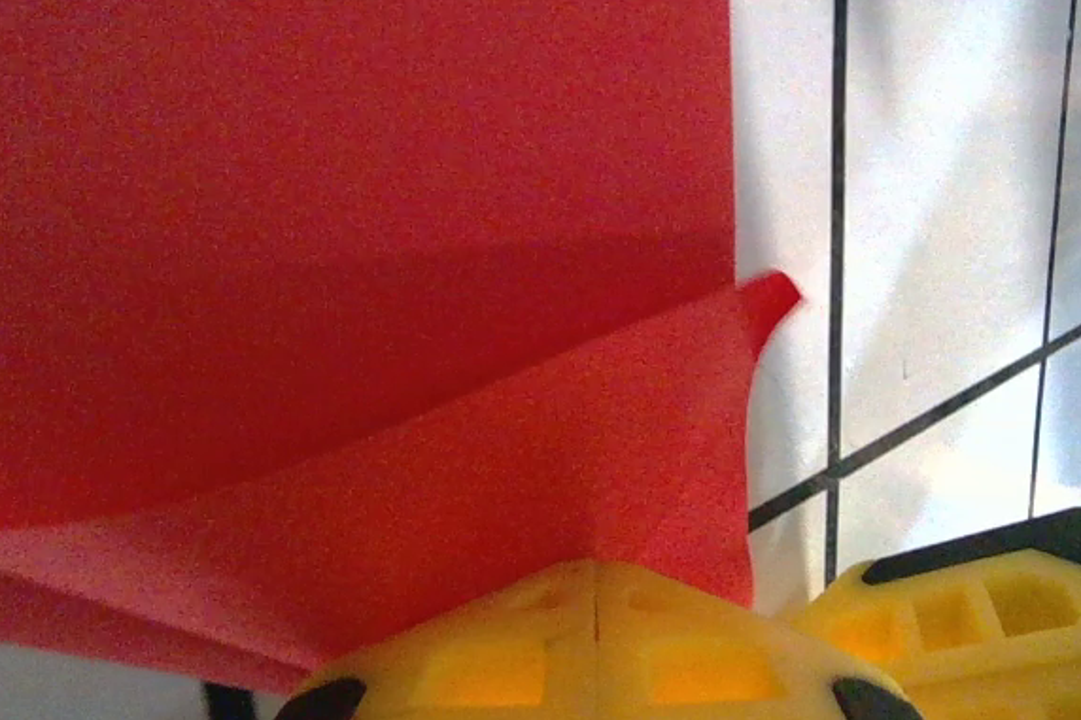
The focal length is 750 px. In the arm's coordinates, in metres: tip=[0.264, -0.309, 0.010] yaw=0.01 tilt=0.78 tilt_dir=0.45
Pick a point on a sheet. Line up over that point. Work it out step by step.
Sheet: pixel (354, 135)
Going straight down, the gripper lands at: (581, 597)
Offset right in the picture ≈ -0.027 m
Offset up in the picture ≈ 0.055 m
Picture right, in the arm's axes = (cos(yaw), sin(yaw)) = (cos(0.01), sin(0.01)) = (1.000, 0.010)
Picture up, in the arm's axes = (-sin(yaw), cos(yaw)) = (-0.010, 1.000)
Move = offset right × picture right + offset up × picture up = -0.027 × (1.000, 0.010) + 0.055 × (-0.010, 1.000) = (-0.028, 0.055) m
Goal = tip + move = (0.264, -0.309) + (-0.028, 0.055) = (0.236, -0.254) m
Length of the move = √((-0.028)² + 0.055²) = 0.062 m
Lined up before moving (within 0.02 m)? 0.062 ≥ 0.02, so no
